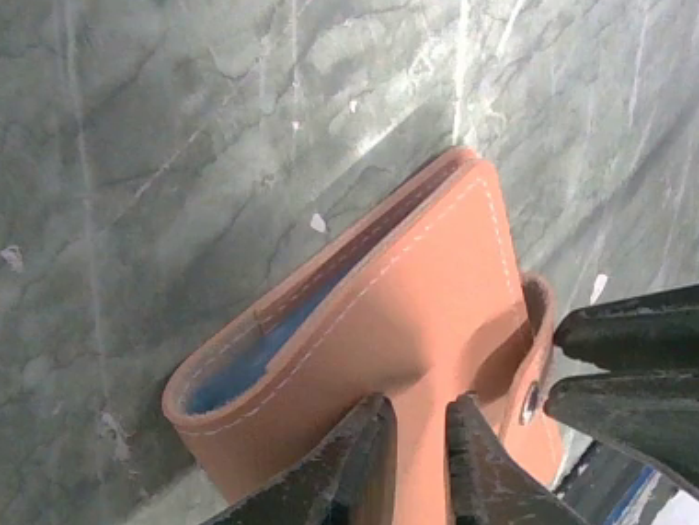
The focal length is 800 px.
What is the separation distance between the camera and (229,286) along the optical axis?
0.134 m

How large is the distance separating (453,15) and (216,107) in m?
0.053

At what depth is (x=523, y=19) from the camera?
16.5cm

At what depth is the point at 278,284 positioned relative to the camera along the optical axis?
0.141 m

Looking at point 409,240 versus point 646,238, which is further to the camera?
point 646,238

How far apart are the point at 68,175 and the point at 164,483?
58 millimetres

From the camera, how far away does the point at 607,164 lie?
0.214 metres

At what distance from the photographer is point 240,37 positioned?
0.391 ft

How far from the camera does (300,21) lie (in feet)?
0.412

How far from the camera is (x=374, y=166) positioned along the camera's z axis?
0.148 meters

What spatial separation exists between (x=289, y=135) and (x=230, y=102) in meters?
0.013

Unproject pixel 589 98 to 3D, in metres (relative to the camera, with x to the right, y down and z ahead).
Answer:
(0.060, -0.041, 0.195)

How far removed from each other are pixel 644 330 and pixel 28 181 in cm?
12.5

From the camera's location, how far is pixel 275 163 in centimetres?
13.2

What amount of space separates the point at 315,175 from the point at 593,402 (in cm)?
7.3

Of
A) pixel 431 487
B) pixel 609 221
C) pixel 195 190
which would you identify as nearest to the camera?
pixel 195 190

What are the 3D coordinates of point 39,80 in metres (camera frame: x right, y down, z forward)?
(-0.037, -0.022, 0.102)

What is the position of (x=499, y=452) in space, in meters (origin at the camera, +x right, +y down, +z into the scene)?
(0.021, 0.026, 0.107)

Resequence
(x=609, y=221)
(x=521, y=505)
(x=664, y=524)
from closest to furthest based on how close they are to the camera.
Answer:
(x=521, y=505) → (x=609, y=221) → (x=664, y=524)

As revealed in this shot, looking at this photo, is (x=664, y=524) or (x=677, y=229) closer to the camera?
(x=677, y=229)

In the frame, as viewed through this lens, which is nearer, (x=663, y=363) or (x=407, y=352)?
(x=407, y=352)

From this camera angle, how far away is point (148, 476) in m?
0.136

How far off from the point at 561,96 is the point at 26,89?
124mm
